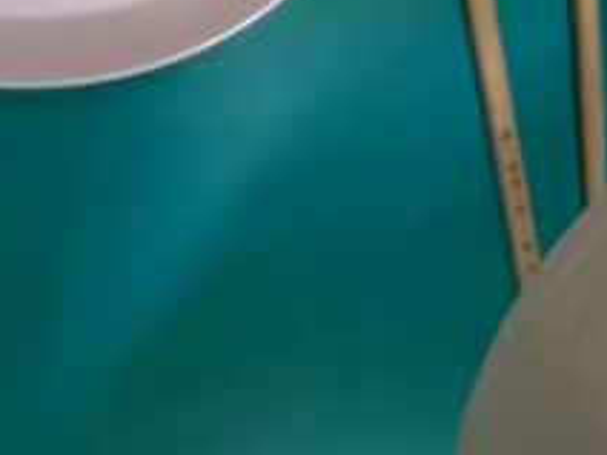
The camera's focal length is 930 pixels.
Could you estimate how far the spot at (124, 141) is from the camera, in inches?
10.0 in.
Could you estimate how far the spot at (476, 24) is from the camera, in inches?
10.2 in.
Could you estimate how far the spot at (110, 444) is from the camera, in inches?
10.5 in.
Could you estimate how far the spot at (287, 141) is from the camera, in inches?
10.2 in.
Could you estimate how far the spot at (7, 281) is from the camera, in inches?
10.1 in.
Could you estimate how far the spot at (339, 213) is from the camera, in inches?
10.4 in.
